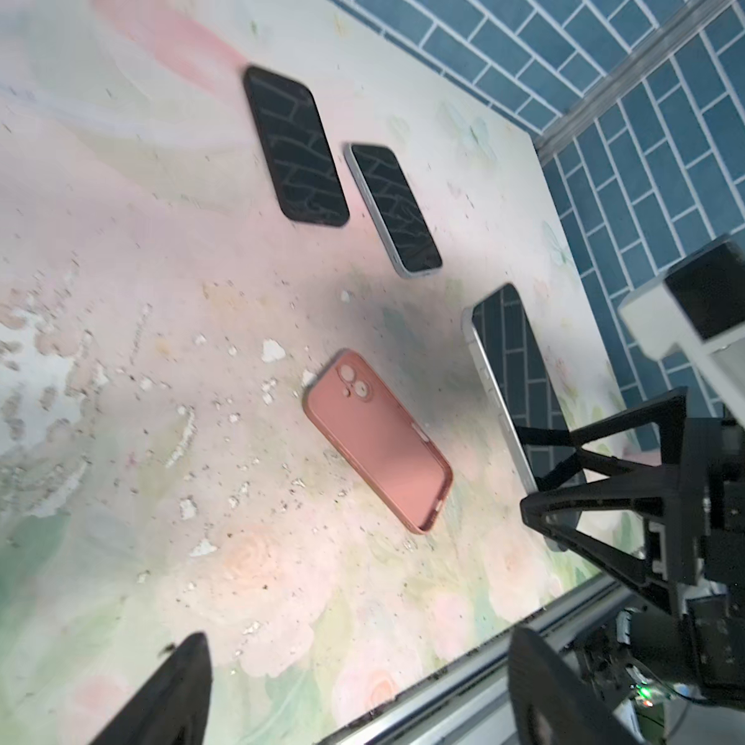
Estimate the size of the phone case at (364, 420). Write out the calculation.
Physical size: about 15.5 cm
Endpoints: (320, 370), (441, 506)
Size in pixels = sqrt((441 - 320)^2 + (506 - 370)^2) = 182 px
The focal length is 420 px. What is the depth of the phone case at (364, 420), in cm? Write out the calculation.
Depth = focal length * physical size / size in pixels = 420 * 15.5 / 182 = 35.8 cm
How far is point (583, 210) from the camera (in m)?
0.787
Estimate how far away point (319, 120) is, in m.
0.418
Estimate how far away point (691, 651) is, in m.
0.383
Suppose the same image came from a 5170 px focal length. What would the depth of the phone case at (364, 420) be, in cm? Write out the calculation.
Depth = focal length * physical size / size in pixels = 5170 * 15.5 / 182 = 440.3 cm
